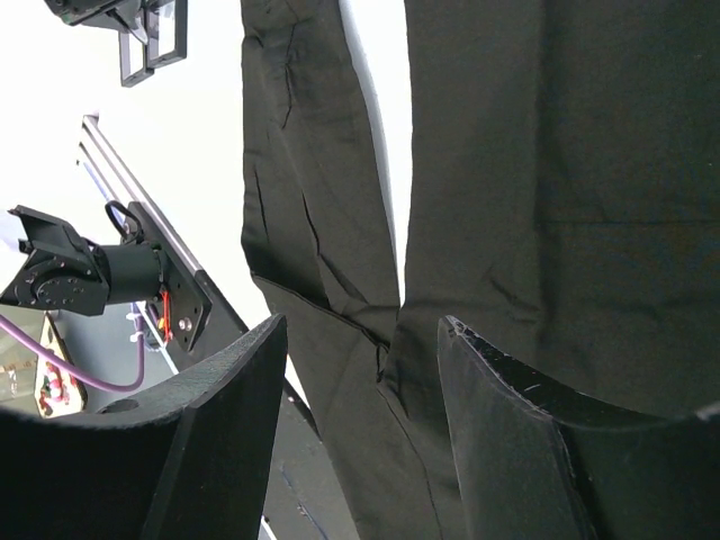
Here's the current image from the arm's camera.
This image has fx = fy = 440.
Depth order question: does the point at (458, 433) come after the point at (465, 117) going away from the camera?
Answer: nope
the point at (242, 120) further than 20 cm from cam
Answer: yep
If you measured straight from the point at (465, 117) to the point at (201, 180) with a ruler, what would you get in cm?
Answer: 28.7
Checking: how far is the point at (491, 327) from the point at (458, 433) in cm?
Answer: 13.1
